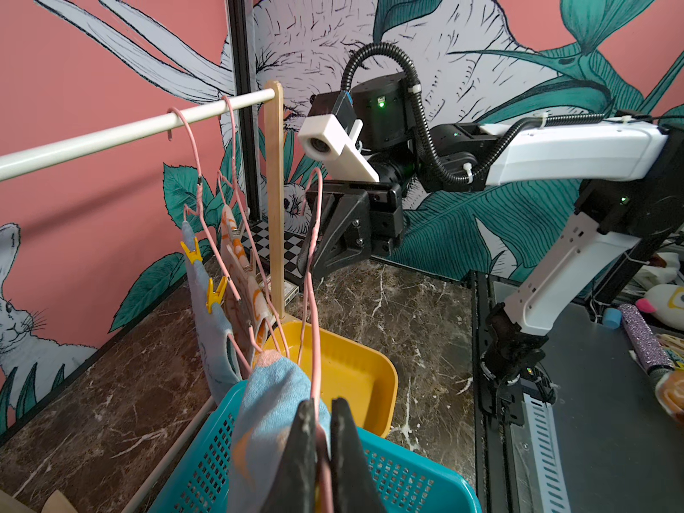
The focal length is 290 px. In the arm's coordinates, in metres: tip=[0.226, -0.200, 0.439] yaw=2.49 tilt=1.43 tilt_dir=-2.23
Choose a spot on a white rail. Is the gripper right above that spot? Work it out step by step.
White rail: at (34, 157)
Spot straight below the gripper: below the picture
Error right in the picture ≈ -0.194 m
Error up in the picture ≈ 0.147 m
Picture right, in the arm's axes = (cos(yaw), sin(yaw)) = (cos(2.49), sin(2.49)) = (-0.795, 0.606)
Picture up, in the arm's axes = (-sin(yaw), cos(yaw)) = (-0.606, -0.795)
Move = error right × picture right + error up × picture up = -0.194 × (-0.795, 0.606) + 0.147 × (-0.606, -0.795) = (0.065, -0.234) m
Target = tip + move = (0.226, -0.200) + (0.065, -0.234) = (0.291, -0.434) m
Distance to move = √(0.065² + (-0.234)²) = 0.243 m
Lined up (within 0.02 m)? 0.243 ≥ 0.02, so no
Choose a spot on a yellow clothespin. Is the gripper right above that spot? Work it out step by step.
Yellow clothespin: at (214, 296)
Spot straight below the gripper: below the picture
Error right in the picture ≈ -0.139 m
Error up in the picture ≈ 0.247 m
Picture right, in the arm's axes = (cos(yaw), sin(yaw)) = (cos(2.49), sin(2.49)) = (-0.795, 0.606)
Picture up, in the arm's axes = (-sin(yaw), cos(yaw)) = (-0.606, -0.795)
Move = error right × picture right + error up × picture up = -0.139 × (-0.795, 0.606) + 0.247 × (-0.606, -0.795) = (-0.039, -0.281) m
Target = tip + move = (0.226, -0.200) + (-0.039, -0.281) = (0.187, -0.481) m
Distance to move = √((-0.039)² + (-0.281)²) = 0.284 m
Lined up (within 0.02 m)? 0.284 ≥ 0.02, so no
